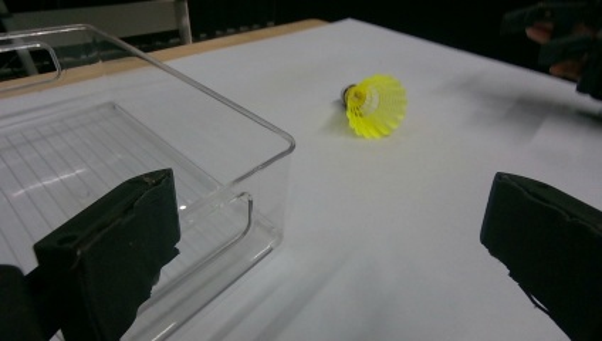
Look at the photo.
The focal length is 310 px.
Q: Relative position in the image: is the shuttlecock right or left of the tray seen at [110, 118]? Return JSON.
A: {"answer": "right"}
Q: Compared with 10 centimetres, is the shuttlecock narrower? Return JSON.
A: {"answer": true}
